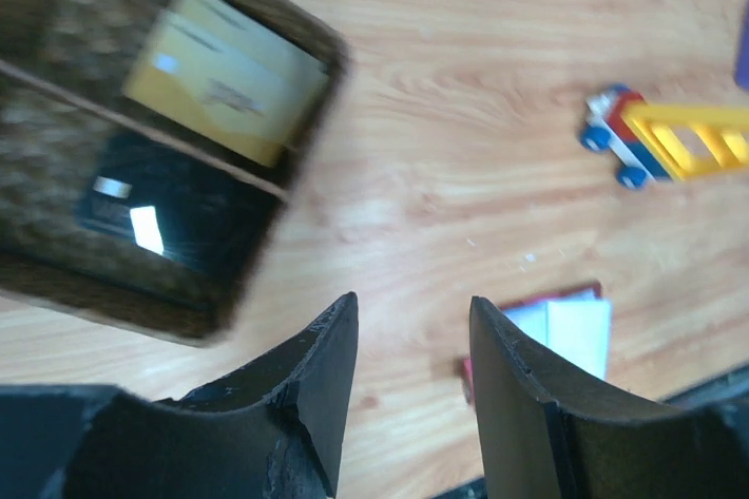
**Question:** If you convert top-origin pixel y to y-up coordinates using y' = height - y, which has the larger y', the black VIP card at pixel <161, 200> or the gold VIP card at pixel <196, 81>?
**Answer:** the gold VIP card

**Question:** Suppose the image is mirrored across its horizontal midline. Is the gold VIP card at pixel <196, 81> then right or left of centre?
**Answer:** left

